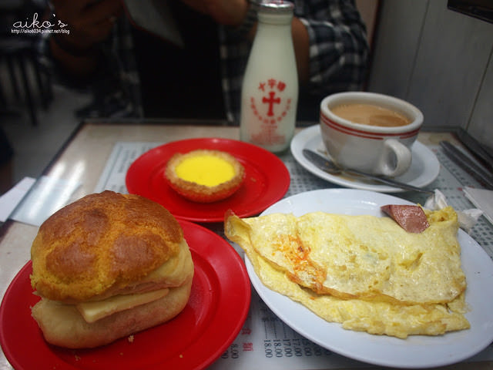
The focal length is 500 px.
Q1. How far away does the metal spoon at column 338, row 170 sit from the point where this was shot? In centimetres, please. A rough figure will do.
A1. 49

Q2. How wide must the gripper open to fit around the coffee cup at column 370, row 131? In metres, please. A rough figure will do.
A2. 0.09

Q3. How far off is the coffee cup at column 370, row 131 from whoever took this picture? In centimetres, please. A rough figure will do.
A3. 45

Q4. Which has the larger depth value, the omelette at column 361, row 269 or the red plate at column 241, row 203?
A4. red plate

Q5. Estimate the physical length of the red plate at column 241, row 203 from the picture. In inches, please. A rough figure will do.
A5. 6

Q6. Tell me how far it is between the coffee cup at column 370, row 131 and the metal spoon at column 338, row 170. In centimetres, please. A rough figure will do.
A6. 5

